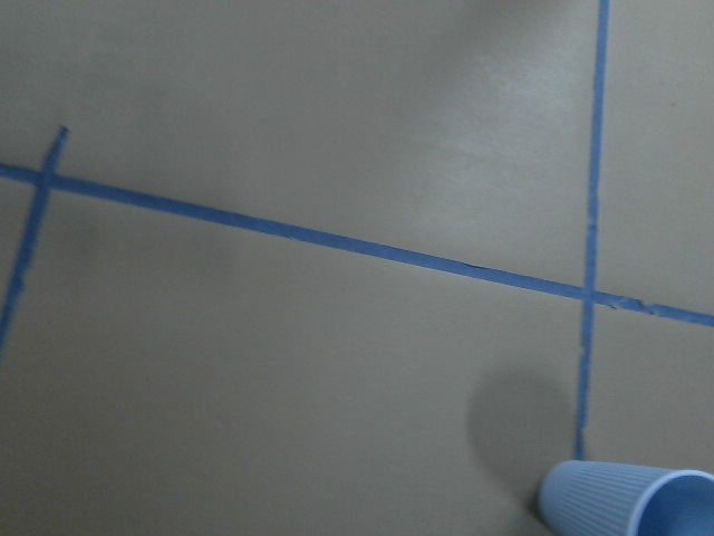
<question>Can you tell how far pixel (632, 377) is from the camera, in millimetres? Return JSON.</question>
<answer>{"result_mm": 402}</answer>
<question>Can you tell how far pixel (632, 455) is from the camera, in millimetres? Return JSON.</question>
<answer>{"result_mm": 391}</answer>
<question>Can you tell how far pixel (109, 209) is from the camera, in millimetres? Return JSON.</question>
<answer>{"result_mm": 347}</answer>
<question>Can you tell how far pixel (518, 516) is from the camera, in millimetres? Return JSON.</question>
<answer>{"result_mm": 366}</answer>
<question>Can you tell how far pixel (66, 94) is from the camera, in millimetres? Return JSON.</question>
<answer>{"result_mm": 354}</answer>
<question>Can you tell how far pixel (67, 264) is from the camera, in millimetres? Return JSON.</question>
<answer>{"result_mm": 336}</answer>
